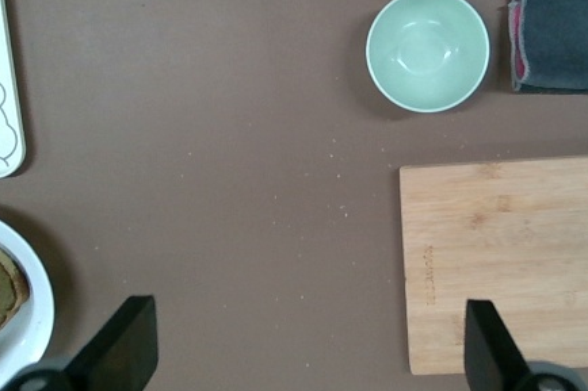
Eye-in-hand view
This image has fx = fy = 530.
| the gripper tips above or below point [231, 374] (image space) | above |
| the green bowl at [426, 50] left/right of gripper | right |
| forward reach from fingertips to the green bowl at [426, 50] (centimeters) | 40.1 |
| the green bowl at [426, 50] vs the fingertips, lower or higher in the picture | higher |
